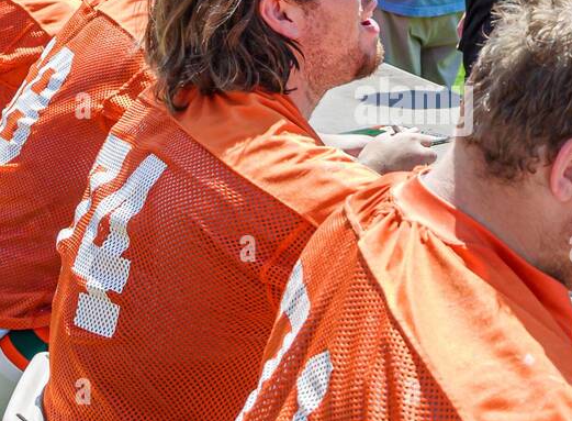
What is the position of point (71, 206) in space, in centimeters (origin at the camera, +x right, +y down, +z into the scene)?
(-44, -1, 309)

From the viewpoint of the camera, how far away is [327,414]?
5.36 feet

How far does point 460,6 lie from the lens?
17.9 feet

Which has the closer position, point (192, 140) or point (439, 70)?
point (192, 140)

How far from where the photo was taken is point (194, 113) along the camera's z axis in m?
2.26

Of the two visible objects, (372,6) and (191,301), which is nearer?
(191,301)

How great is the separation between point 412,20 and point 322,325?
3816mm

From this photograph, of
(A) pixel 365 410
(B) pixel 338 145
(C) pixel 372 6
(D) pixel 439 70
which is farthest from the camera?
(D) pixel 439 70

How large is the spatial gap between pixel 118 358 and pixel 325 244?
1.93ft

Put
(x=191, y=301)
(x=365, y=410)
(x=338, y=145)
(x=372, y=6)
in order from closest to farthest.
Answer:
(x=365, y=410)
(x=191, y=301)
(x=372, y=6)
(x=338, y=145)

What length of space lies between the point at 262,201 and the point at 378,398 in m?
0.60

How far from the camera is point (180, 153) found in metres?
2.22

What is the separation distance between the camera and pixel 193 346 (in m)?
2.22

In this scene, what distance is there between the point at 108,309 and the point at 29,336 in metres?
0.99

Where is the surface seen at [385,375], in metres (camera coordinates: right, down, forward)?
(0.11, 0.18, 1.58)

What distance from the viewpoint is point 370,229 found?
1.75 m

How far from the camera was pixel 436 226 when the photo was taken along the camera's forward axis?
5.61 ft

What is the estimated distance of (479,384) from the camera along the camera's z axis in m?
1.52

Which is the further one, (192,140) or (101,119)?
(101,119)

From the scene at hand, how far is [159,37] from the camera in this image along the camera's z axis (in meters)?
2.37

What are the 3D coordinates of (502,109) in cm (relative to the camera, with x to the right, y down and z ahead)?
(26, -12, 172)

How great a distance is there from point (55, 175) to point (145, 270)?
2.92 ft

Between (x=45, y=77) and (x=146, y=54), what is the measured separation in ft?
2.18
